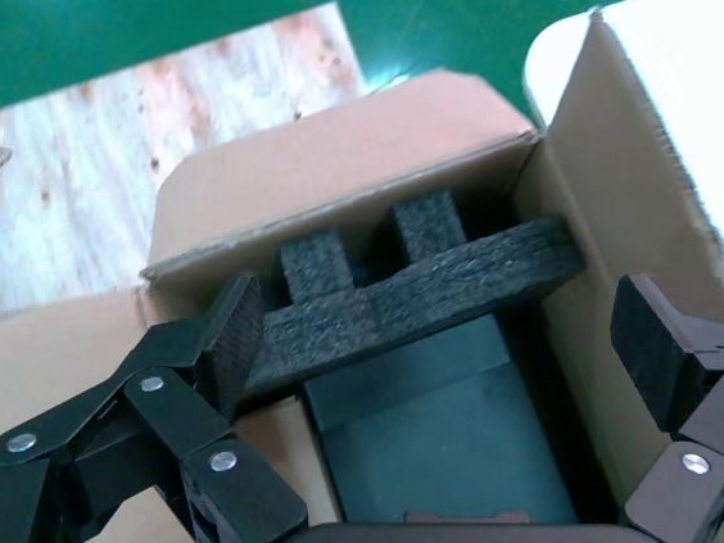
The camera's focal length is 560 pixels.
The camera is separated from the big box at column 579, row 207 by 315 millimetres.
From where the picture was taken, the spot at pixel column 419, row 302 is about 339 millimetres away.
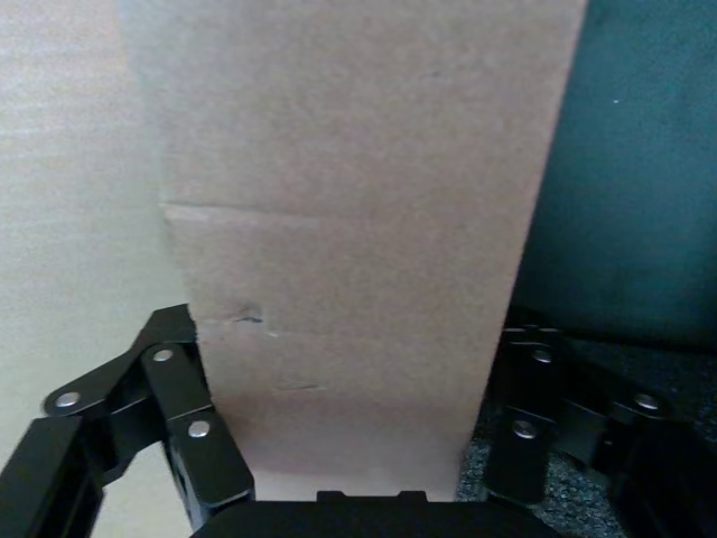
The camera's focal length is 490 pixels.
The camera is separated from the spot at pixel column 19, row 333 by 193 millimetres.
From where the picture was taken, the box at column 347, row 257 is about 97 millimetres away.
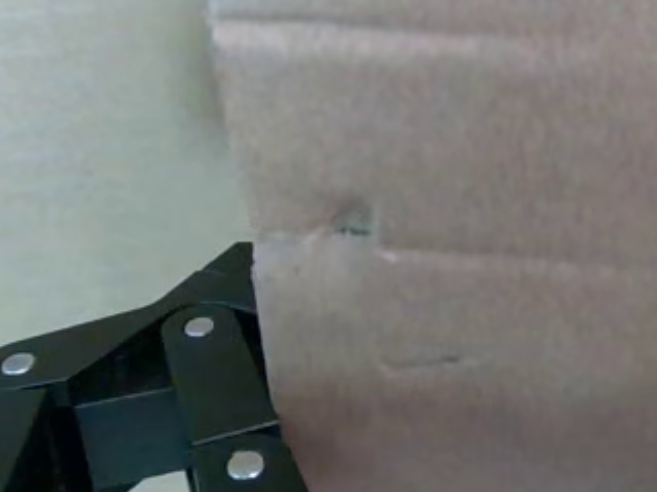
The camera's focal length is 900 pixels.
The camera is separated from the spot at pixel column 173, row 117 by 224 millimetres.
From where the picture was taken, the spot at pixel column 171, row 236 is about 238 millimetres away.
